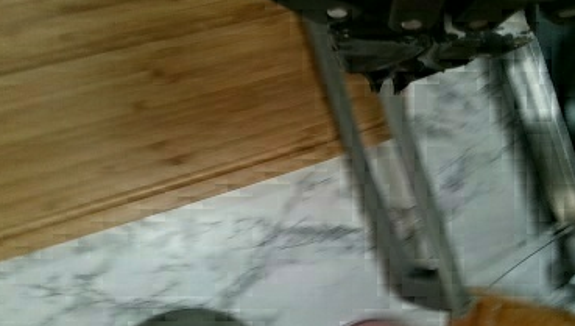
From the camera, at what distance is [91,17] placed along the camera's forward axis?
15.27 inches

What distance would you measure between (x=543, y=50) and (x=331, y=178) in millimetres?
239

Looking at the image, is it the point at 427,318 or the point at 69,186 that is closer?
the point at 69,186

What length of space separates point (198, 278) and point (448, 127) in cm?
27.8

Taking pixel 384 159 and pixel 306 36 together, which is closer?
pixel 306 36

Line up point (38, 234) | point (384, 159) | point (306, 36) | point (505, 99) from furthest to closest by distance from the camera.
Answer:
point (505, 99) → point (384, 159) → point (306, 36) → point (38, 234)

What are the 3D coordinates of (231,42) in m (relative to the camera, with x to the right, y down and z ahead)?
(-0.048, -0.102, 0.412)

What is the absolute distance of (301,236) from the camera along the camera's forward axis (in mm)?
432

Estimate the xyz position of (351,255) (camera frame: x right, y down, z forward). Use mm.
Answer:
(59, 85, 442)

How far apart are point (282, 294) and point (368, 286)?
0.267ft

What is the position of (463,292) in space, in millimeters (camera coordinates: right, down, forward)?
(140, 103, 378)

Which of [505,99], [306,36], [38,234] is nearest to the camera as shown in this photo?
[38,234]

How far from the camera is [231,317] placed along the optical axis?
41.1 cm

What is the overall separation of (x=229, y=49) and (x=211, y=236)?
0.526 feet

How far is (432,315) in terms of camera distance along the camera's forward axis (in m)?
0.46

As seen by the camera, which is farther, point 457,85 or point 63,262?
point 457,85

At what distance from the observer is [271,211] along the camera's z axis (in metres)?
0.43

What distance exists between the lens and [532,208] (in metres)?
0.49

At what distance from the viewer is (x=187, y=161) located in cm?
39.8

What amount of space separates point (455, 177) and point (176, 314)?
29.0cm

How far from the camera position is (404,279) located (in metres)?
0.41

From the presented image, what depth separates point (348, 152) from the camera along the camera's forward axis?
0.42 m

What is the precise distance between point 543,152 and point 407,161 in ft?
0.59
